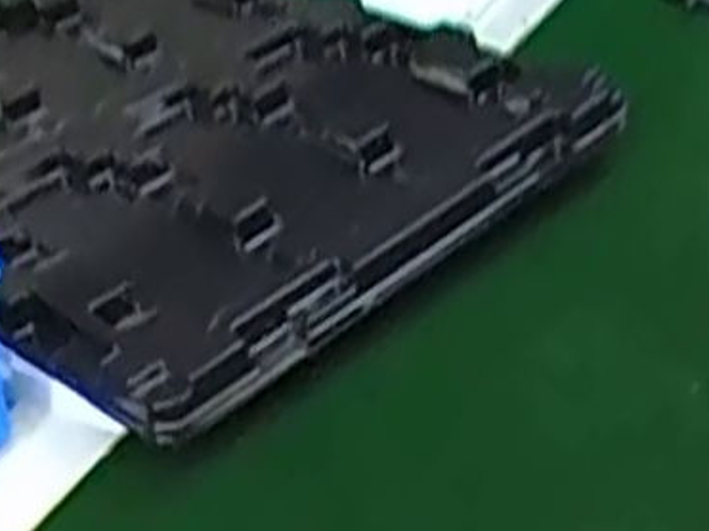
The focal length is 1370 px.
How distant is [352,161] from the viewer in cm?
47.9

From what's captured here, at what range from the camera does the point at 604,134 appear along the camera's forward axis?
1.655 ft

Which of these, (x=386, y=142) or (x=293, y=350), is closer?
(x=293, y=350)

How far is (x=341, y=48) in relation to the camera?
553 millimetres

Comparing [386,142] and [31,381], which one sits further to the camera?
[386,142]

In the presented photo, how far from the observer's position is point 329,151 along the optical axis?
1.590ft

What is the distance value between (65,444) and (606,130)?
23.0 cm

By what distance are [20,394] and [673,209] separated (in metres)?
0.248

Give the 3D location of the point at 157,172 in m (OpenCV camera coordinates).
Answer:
(-0.069, -0.032, 0.475)

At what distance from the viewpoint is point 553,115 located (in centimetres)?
48.4

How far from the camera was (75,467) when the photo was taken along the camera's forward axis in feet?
1.267

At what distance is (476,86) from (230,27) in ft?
0.367

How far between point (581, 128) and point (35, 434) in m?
0.220

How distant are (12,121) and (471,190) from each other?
0.186m

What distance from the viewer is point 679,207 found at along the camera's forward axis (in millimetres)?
507

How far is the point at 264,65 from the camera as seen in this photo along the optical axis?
0.545 m

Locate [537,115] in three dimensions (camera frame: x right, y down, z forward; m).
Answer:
(0.064, -0.053, 0.483)

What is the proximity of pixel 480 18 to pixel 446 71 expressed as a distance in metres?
0.084

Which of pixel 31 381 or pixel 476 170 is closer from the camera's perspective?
pixel 31 381

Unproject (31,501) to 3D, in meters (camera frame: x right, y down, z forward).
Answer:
(-0.089, 0.065, 0.376)

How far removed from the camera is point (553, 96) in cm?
49.9
